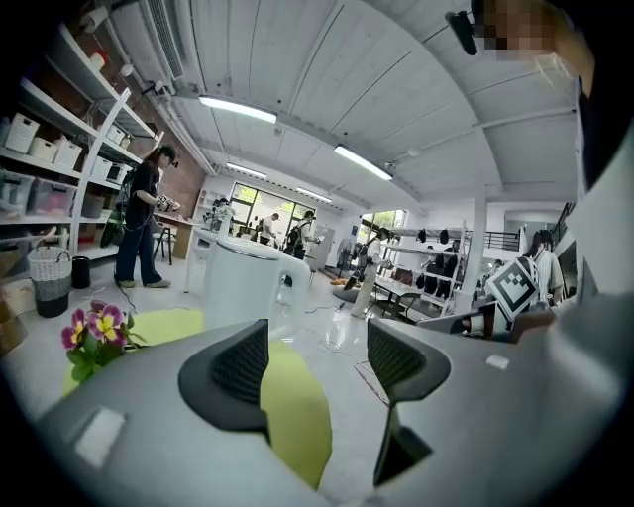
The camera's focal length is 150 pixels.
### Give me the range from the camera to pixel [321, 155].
2.82 m

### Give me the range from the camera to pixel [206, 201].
4.01 m

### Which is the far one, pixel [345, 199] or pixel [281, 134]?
Pixel [345, 199]

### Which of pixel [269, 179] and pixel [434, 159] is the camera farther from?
Pixel [269, 179]

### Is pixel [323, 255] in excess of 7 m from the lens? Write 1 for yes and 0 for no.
0

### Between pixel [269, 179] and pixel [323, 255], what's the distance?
3.04 m

